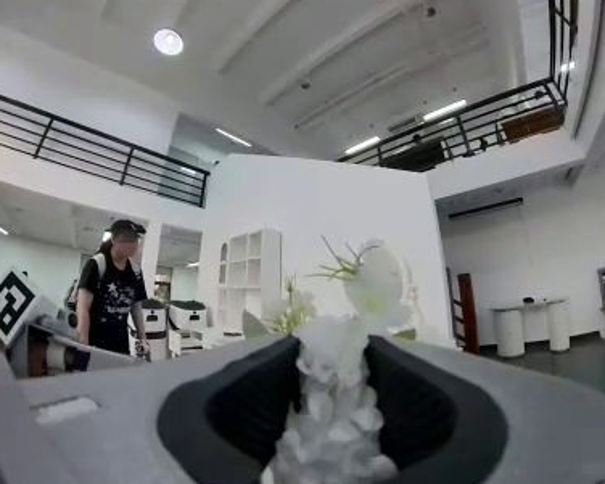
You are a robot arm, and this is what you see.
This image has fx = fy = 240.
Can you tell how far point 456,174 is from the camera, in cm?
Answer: 290.5 centimetres
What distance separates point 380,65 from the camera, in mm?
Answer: 4604 millimetres
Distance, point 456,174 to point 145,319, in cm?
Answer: 455.6 centimetres
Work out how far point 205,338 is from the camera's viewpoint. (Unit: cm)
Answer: 252.3 centimetres
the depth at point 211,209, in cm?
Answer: 421.9 centimetres
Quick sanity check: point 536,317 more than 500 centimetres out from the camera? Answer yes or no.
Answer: No
